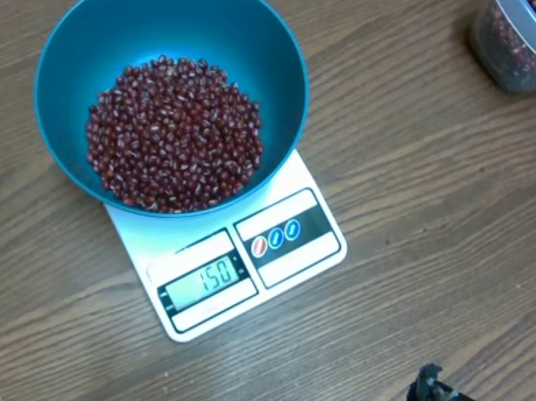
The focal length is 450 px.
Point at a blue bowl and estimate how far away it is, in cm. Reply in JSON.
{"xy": [116, 30], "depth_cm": 31.3}
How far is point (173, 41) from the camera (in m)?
0.335
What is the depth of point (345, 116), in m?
0.381
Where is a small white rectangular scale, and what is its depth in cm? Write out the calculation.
Location: (220, 259)
Endpoints: (141, 278), (319, 189)
Span in the image = √((319 - 141)² + (278 - 189)²) = 199 px
Physical span ≈ 15.2 cm
Depth = focal length · physical span / span in the image = 450 · 15.2 / 199 = 34.4 cm
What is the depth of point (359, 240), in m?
0.358
